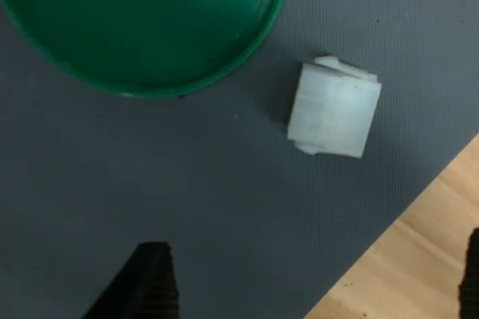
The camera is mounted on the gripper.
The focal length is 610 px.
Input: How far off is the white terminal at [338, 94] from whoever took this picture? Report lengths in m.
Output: About 0.186 m.
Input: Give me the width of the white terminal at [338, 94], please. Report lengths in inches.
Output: Best guess: 1.0 in.
